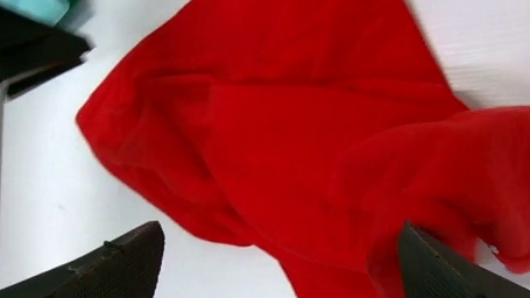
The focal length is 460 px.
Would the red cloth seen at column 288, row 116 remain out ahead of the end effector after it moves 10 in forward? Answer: no
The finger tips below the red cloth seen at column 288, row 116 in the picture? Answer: yes
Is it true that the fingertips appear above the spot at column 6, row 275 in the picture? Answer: yes
